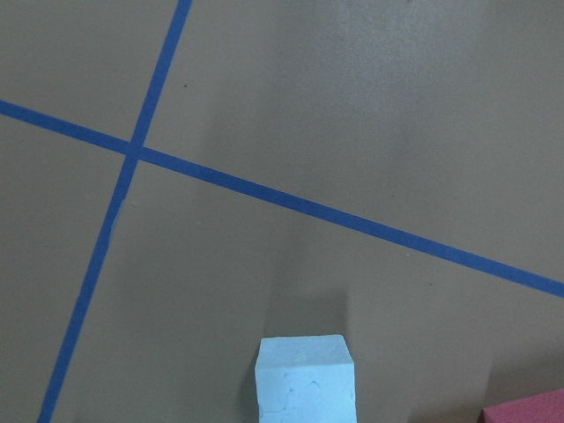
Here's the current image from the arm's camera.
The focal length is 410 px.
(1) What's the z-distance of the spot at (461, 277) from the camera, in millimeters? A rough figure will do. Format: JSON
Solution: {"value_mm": 285}
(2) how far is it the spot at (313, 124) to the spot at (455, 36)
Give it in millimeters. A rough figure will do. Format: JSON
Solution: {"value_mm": 116}
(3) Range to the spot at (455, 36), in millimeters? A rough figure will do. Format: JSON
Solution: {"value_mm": 284}
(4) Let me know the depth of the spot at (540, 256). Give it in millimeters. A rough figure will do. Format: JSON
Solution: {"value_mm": 283}
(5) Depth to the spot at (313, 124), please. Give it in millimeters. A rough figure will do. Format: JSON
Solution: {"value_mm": 288}
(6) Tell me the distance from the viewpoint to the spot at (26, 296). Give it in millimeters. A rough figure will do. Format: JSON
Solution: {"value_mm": 296}
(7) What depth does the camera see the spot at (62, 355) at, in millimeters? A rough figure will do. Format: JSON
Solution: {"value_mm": 296}
